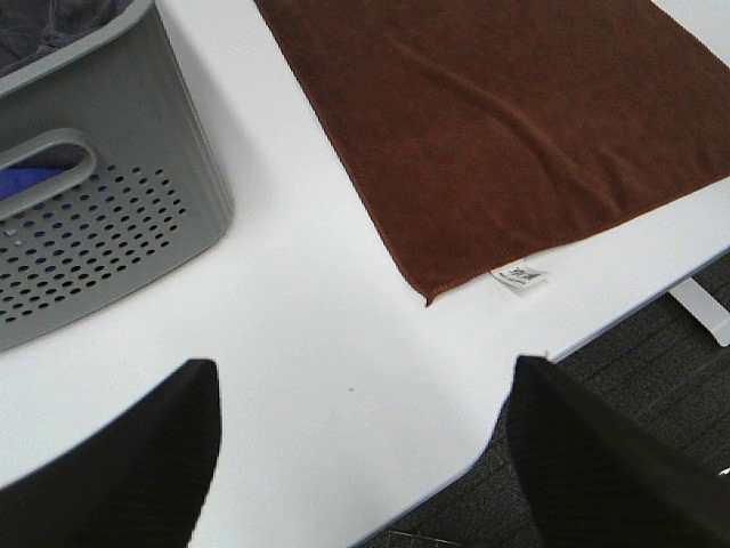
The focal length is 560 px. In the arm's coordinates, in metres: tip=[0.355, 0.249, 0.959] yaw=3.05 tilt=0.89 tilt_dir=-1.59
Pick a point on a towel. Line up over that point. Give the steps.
Towel: pixel (513, 127)
Spot straight below the gripper: (388, 508)
Error right in the picture ≈ 0.106 m
Error up in the picture ≈ 0.284 m
Picture right, in the arm's axes = (cos(yaw), sin(yaw)) = (cos(3.05), sin(3.05)) = (-0.996, 0.091)
Picture up, in the arm's axes = (-sin(yaw), cos(yaw)) = (-0.091, -0.996)
Move = error right * picture right + error up * picture up = 0.106 * (-0.996, 0.091) + 0.284 * (-0.091, -0.996) = (-0.131, -0.273) m
Target = tip + move = (0.355, 0.249) + (-0.131, -0.273) = (0.224, -0.024) m
Distance to move = sqrt((-0.131)^2 + (-0.273)^2) = 0.303 m
Already lined up (within 0.02 m)? 0.303 >= 0.02, so no
